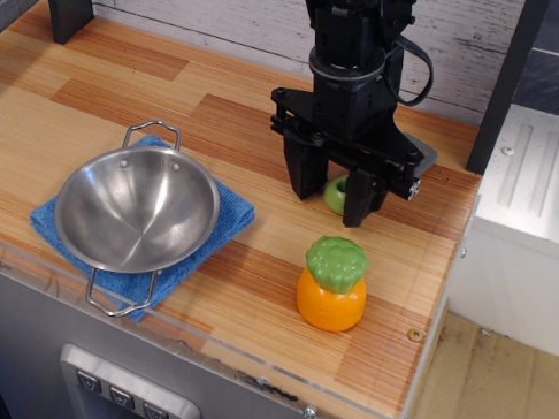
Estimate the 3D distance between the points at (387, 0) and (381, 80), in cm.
6.1
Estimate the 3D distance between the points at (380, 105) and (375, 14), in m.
0.065
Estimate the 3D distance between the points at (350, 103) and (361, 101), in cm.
0.8
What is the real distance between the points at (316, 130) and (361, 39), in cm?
9.0
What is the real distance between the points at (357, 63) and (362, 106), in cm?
3.1
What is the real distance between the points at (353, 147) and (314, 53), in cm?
6.8
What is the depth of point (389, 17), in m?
0.344
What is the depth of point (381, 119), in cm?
40.3
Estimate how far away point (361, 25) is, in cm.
34.5
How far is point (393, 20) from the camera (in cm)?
35.1
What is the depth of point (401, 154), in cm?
37.9
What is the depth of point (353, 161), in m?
0.410
